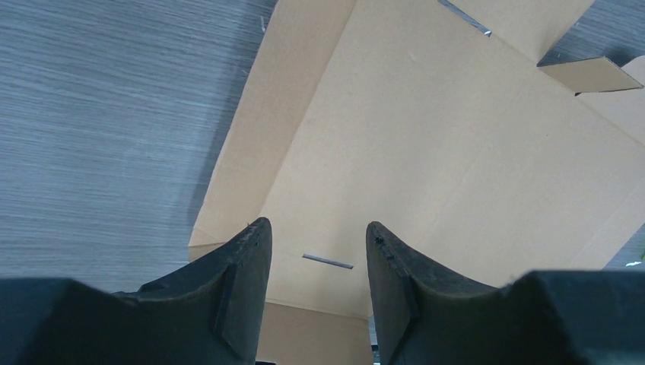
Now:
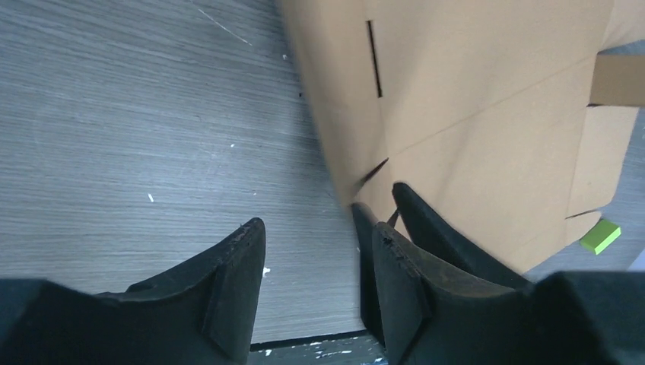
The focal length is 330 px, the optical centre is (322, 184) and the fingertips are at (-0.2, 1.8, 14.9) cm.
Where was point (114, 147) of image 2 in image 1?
[177, 179]
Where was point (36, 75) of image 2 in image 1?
[125, 127]
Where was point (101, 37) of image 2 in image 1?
[170, 97]
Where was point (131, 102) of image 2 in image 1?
[190, 143]
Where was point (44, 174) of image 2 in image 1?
[127, 199]
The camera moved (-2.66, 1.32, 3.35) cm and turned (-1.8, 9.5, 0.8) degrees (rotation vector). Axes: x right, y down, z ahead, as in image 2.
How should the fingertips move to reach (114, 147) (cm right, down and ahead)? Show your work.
In image 1: (177, 179)
Lens distortion: small
With the camera's turn undone = (177, 179) rotated by (1.8, -9.5, -0.8) degrees = (106, 170)
Parallax in y = 170 - 147 = 23 px
Pixels from centre = 170 - 184 = -14 px
Depth = (focal length × move down - pixels from centre × move ahead) / parallax = (330 × 1.32 - (-14) × 3.35) / 23 = (435.6 - (-46.9)) / 23 = 482.5 / 23 = 21.0 cm
Right of the camera ≈ -13.4 cm
Down from the camera ≈ -2.4 cm
Offset = (right, down, depth) - fingertips = (-13.4, -2.4, 21.0) - (-0.2, 1.8, 14.9) = (-13.2, -4.2, 6.1) cm
Is that point where the fingertips would close? no
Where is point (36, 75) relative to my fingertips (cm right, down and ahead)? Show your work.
In image 1: (125, 127)
Lens distortion: small
With the camera's turn undone = (125, 127) rotated by (1.8, -9.5, -0.8) degrees = (39, 112)
Parallax in y = 112 - 75 = 37 px
Pixels from centre = 112 - 184 = -72 px
Depth = (focal length × move down - pixels from centre × move ahead) / parallax = (330 × 1.32 - (-72) × 3.35) / 37 = (435.6 - (-241.2)) / 37 = 676.8 / 37 = 18.3 cm
Right of the camera ≈ -16.1 cm
Down from the camera ≈ -6.1 cm
Offset = (right, down, depth) - fingertips = (-16.1, -6.1, 18.3) - (-0.2, 1.8, 14.9) = (-15.9, -7.9, 3.4) cm
Is that point where the fingertips would close? no
